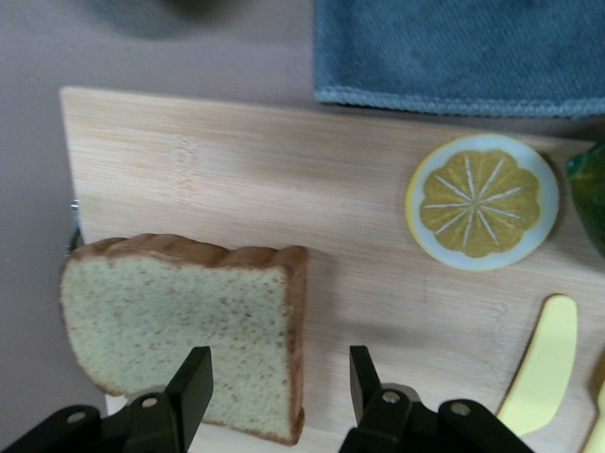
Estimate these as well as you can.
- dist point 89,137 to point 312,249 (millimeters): 129
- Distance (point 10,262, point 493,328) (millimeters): 303
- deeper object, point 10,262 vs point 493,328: point 10,262
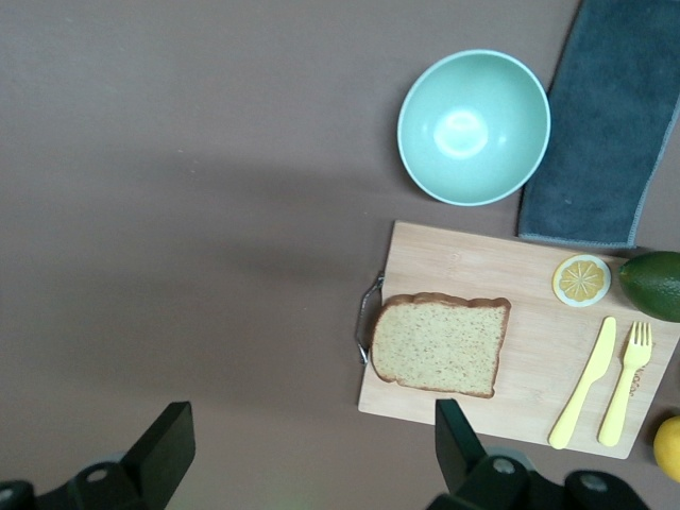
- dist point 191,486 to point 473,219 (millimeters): 509
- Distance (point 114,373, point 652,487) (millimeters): 689
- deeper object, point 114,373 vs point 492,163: point 114,373
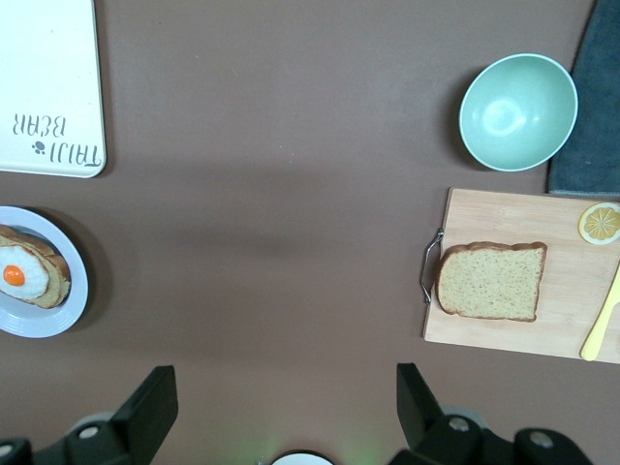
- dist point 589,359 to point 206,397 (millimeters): 613
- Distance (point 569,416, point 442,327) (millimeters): 264
